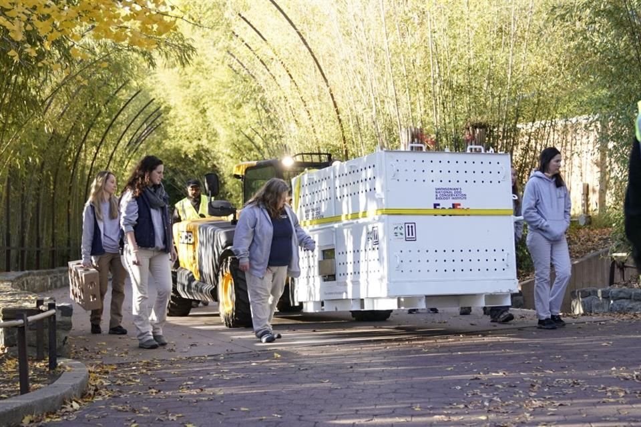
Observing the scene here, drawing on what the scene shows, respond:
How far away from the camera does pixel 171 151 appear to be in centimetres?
4919

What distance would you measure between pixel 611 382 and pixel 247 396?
2.55 metres

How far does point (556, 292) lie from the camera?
11.7 meters

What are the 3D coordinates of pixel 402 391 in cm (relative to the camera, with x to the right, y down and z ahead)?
(57, 124, 752)

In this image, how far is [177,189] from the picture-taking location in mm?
54125

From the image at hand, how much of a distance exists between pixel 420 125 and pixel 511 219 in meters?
6.05

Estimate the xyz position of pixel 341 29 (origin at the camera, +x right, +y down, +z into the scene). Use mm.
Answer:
(351, -3073, 18062)

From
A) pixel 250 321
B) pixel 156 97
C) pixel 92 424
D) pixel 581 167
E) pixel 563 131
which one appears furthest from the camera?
pixel 156 97

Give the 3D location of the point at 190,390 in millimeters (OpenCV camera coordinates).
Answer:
(-952, 1299, 7922)

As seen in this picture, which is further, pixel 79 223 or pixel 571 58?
pixel 79 223

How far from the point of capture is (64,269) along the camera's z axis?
24.0m

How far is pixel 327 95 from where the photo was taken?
20234mm

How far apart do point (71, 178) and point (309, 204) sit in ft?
47.0

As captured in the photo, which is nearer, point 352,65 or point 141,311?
point 141,311

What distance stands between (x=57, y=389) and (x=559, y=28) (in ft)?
40.0

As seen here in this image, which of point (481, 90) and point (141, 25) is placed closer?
point (141, 25)

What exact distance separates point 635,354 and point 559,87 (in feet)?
32.4

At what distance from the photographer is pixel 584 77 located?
1491cm

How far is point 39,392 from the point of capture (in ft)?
23.7

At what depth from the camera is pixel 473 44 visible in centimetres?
1738

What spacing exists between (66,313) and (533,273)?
34.9ft

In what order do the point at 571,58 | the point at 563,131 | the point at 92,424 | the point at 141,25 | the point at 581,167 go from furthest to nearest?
the point at 581,167, the point at 563,131, the point at 571,58, the point at 141,25, the point at 92,424

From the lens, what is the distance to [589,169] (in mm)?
24344
